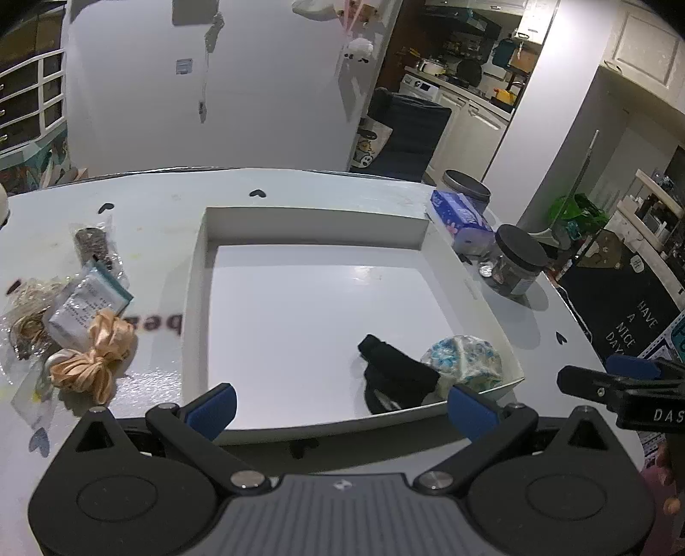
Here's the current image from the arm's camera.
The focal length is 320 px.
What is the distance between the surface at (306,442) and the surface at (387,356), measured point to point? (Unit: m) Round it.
Roughly 0.11 m
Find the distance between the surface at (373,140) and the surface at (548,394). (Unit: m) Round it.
Roughly 1.20 m
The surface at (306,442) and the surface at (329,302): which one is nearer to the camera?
The surface at (306,442)
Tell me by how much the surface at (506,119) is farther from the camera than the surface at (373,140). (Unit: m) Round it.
Roughly 0.34 m
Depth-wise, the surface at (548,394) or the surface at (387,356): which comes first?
The surface at (387,356)
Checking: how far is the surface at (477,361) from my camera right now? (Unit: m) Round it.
Roughly 0.29 m
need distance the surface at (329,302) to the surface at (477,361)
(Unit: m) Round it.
Roughly 0.18 m
